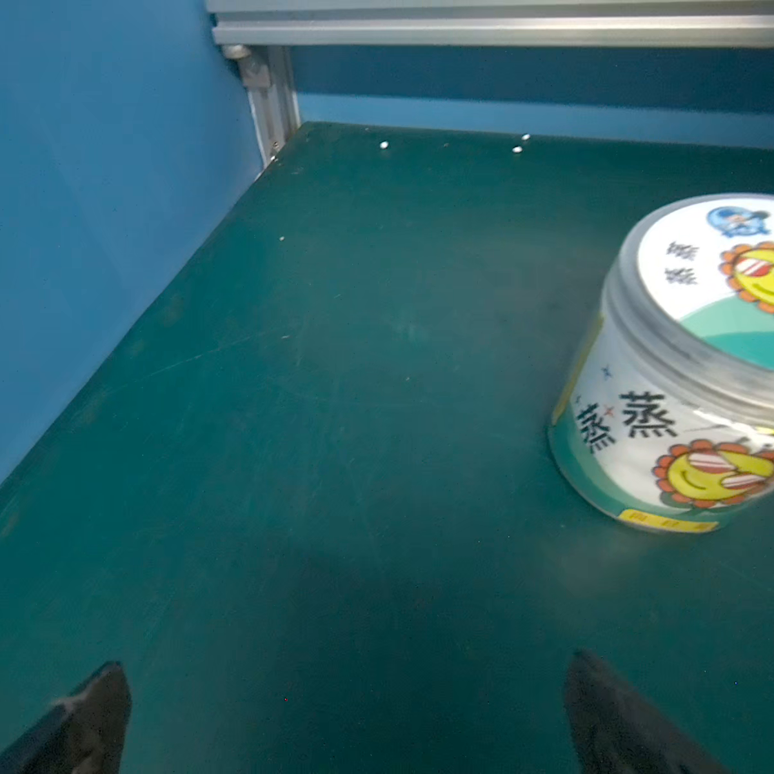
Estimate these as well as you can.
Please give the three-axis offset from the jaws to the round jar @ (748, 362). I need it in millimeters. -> right by 102, up by 51, forward by 40
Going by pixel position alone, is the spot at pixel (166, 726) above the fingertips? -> no
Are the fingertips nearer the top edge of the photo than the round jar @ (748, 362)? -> no
